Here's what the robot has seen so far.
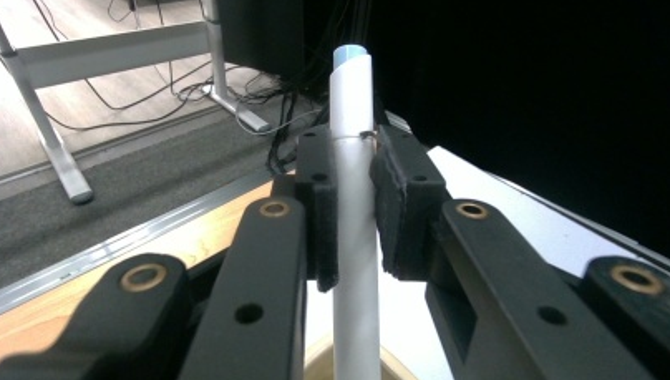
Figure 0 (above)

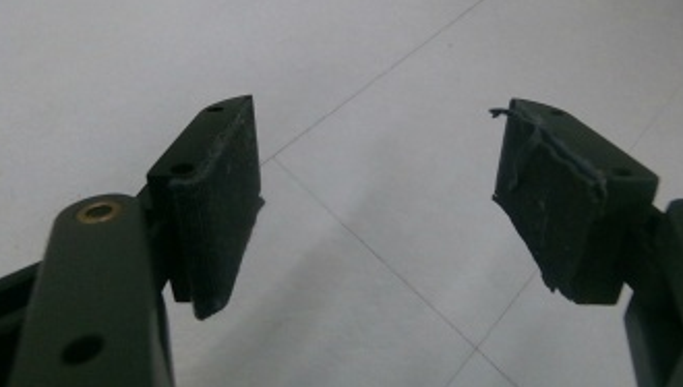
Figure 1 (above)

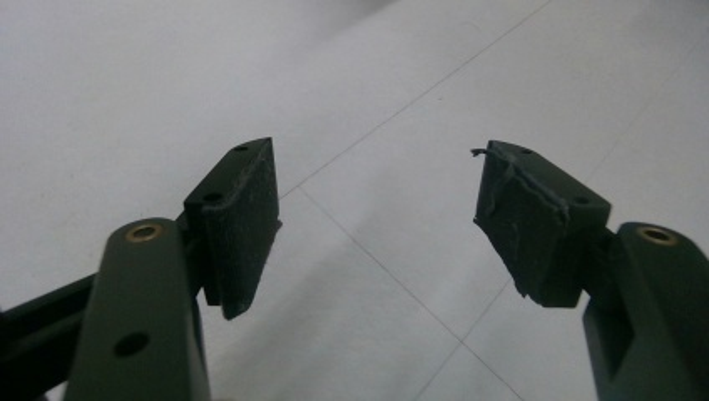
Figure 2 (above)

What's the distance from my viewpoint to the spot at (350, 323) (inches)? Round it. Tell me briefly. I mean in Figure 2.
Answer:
That's 5 inches.
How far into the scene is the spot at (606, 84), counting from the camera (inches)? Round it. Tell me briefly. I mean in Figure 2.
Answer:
8 inches from the camera.
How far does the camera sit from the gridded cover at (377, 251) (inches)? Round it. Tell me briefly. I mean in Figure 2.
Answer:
Maybe 6 inches.
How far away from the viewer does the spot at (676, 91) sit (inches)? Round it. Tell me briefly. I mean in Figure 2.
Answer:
Estimated at 9 inches.
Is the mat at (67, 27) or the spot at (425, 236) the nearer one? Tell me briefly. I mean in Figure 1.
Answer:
The spot at (425, 236) is closer.
